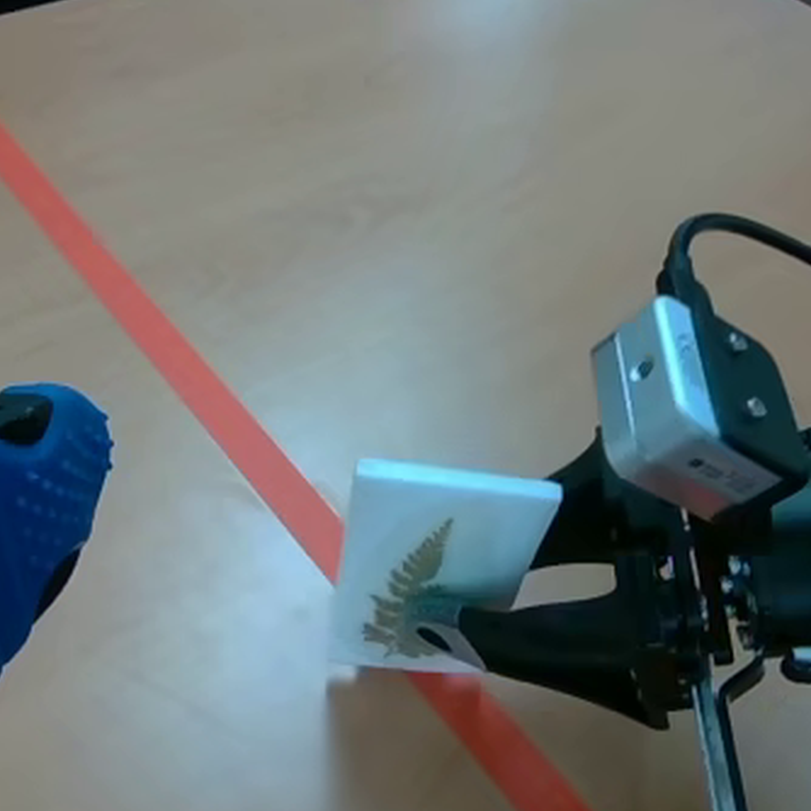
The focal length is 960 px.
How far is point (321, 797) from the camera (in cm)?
31.2
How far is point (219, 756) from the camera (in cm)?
31.8
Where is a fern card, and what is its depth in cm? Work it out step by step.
Pixel: (428, 530)
Edge pixels: (344, 559), (519, 582)
Size in pixels = sqrt((519 - 344)**2 + (582 - 559)**2) = 177 px
Real size ~ 5.4 cm
Depth = focal length * real size / size in pixels = 960 * 5.4 / 177 = 29.3 cm
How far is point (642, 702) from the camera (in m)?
0.258
